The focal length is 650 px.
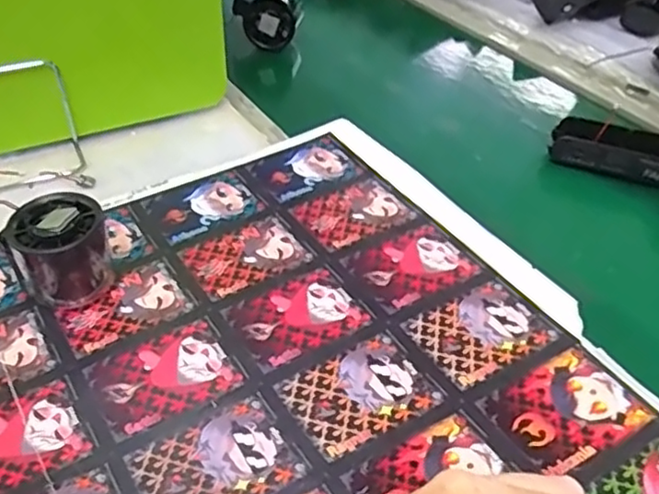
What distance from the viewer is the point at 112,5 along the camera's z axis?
0.49 m

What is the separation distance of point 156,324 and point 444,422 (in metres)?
0.18

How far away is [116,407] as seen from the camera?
34.4 centimetres

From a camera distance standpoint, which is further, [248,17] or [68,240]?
[248,17]

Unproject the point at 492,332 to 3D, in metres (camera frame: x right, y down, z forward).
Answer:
(0.099, 0.053, 0.409)

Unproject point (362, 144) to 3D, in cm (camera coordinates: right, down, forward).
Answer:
(2.6, -8.6, 56.1)

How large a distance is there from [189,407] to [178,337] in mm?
51

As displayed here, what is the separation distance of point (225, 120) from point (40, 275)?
0.769ft

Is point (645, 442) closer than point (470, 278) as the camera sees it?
Yes

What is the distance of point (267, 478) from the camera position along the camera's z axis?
32.1cm

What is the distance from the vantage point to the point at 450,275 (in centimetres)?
44.1

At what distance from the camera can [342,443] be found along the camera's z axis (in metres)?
0.34

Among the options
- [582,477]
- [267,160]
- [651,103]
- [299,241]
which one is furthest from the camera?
[651,103]

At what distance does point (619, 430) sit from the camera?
361 millimetres

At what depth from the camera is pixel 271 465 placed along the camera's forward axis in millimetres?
328

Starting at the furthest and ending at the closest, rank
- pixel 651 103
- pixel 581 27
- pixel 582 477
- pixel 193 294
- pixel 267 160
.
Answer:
pixel 581 27
pixel 651 103
pixel 267 160
pixel 193 294
pixel 582 477

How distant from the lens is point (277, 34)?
715 mm

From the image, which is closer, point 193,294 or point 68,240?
point 68,240

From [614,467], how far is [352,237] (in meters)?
0.21

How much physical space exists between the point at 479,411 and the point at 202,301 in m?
0.18

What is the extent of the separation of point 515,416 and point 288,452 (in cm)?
12.7

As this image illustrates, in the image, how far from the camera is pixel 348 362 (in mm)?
381

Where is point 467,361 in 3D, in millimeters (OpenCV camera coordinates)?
(80, 68, 391)
